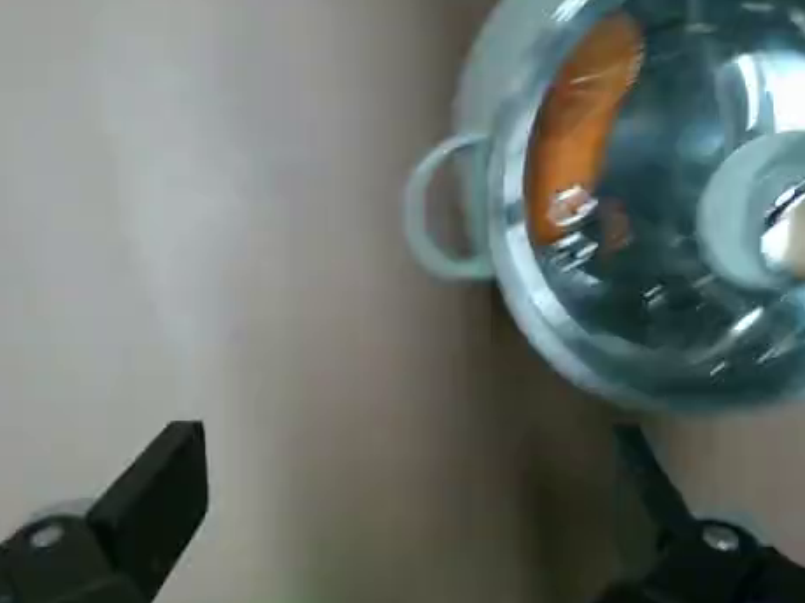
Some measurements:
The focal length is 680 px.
Operator: Looking at the gripper, is the lid off to its left or its right?
Robot: right
Operator: I want to know how far the lid is from the camera.
Robot: about 27.7 centimeters
